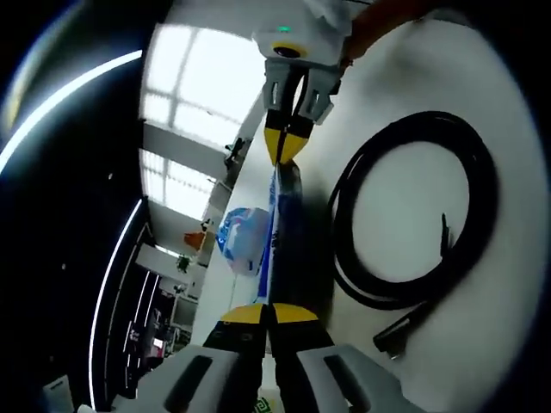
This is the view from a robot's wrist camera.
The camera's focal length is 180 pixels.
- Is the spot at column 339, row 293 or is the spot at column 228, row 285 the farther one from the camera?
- the spot at column 228, row 285
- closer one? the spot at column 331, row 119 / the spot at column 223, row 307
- the spot at column 331, row 119
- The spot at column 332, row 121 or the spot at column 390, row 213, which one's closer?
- the spot at column 390, row 213
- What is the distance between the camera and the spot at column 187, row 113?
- about 208.3 cm
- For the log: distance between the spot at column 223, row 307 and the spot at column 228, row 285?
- about 5.9 cm
